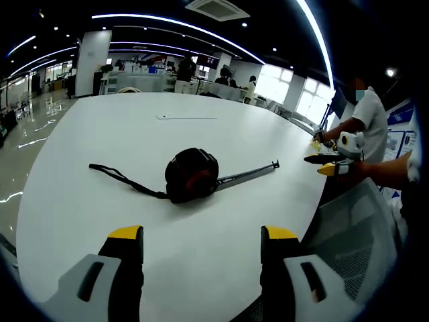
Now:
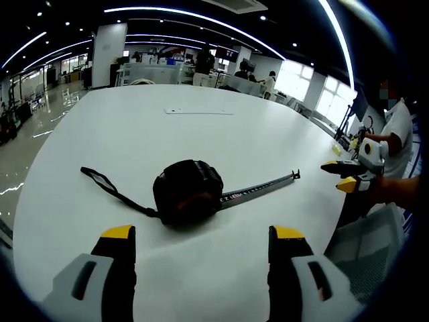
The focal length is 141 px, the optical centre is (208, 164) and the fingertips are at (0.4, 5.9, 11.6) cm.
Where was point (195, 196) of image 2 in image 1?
[201, 174]
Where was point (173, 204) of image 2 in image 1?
[183, 183]
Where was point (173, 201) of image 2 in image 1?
[183, 181]
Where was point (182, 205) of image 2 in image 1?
[190, 183]
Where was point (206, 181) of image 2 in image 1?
[208, 161]
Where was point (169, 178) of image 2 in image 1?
[180, 162]
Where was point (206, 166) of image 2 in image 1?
[206, 153]
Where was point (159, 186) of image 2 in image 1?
[171, 170]
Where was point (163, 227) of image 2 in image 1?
[172, 206]
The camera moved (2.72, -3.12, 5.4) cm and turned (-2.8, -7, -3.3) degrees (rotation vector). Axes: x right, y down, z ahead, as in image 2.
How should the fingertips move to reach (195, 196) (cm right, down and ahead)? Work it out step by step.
Same point in image 1: (201, 174)
Lens distortion: small
Corrected for the turn = (201, 174) rotated by (2.8, 7, 3.3) degrees = (218, 167)
Disparity in y = 167 - 196 = -29 px
Pixels from centre = 167 - 164 = 3 px
Depth = (focal length · move down - pixels from centre · move ahead) / disparity = (141 · (-3.12) - 3 · 5.4) / (-29) = (-439.92 - 16.2) / (-29) = -456.12 / (-29) = 15.7 cm
Right of the camera = (x - centre x) · depth / focal length = (195 - 208) · 15.7 / 141 = -1.4 cm
Down from the camera = (y - centre y) · depth / focal length = (196 - 164) · 15.7 / 141 = 3.6 cm
Offset = (right, down, depth) - fingertips = (-1.4, 3.6, 15.7) - (0.4, 5.9, 11.6) = (-1.8, -2.3, 4.1) cm
Between the fingers? no
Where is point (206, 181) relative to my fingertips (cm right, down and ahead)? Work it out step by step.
Same point in image 1: (208, 161)
Lens distortion: small
Corrected for the turn = (208, 161) rotated by (2.8, 7, 3.3) degrees = (226, 155)
Disparity in y = 155 - 181 = -26 px
Pixels from centre = 155 - 164 = -9 px
Depth = (focal length · move down - pixels from centre · move ahead) / disparity = (141 · (-3.12) - (-9) · 5.4) / (-26) = (-439.92 - (-48.6)) / (-26) = -391.32 / (-26) = 15.1 cm
Right of the camera = (x - centre x) · depth / focal length = (206 - 208) · 15.1 / 141 = -0.2 cm
Down from the camera = (y - centre y) · depth / focal length = (181 - 164) · 15.1 / 141 = 1.8 cm
Offset = (right, down, depth) - fingertips = (-0.2, 1.8, 15.1) - (0.4, 5.9, 11.6) = (-0.6, -4.1, 3.5) cm
Between the fingers? no
